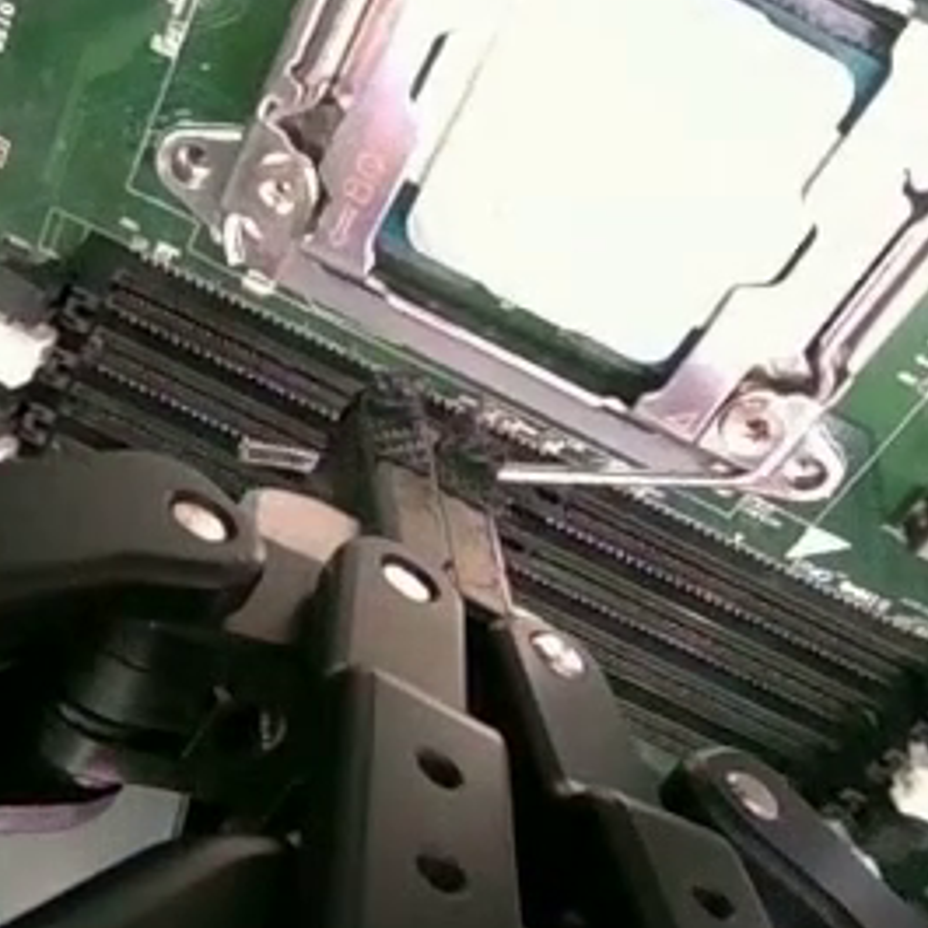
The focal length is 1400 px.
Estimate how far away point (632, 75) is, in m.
0.16
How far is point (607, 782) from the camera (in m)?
0.11
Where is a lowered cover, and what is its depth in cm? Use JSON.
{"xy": [379, 64], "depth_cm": 16.4}
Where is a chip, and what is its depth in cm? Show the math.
Pixel: (625, 138)
Edges: (477, 74), (796, 243)
Size in the image = sqrt((796 - 477)**2 + (243 - 74)**2) = 361 px
Physical size ~ 4.4 cm
Distance from the camera = focal length * physical size / size in the image = 1400 * 4.4 / 361 = 17.1 cm
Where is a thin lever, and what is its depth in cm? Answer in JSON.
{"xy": [639, 474], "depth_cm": 19.6}
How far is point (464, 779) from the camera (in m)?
0.09
